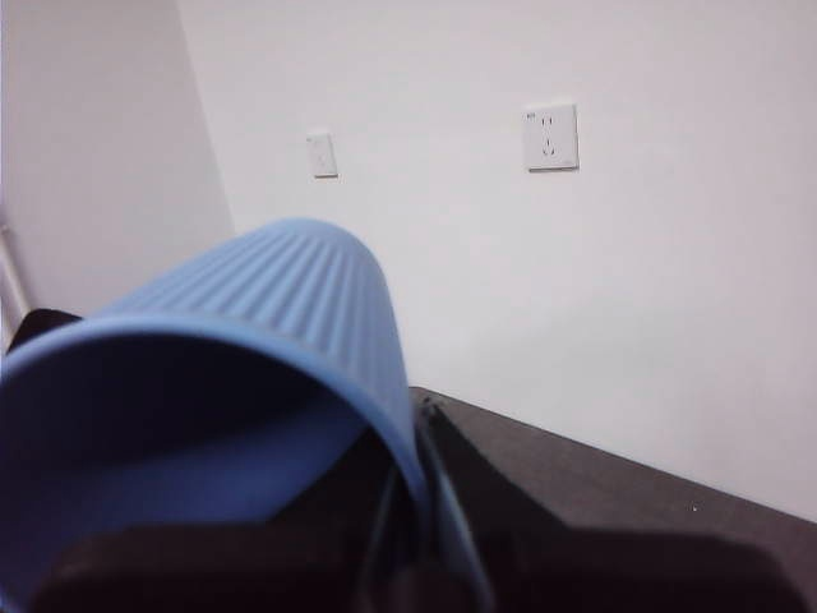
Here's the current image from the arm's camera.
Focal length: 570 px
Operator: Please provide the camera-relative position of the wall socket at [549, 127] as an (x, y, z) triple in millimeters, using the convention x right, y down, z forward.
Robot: (177, -241, 782)
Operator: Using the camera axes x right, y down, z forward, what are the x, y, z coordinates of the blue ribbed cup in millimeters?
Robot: (-63, 28, 163)
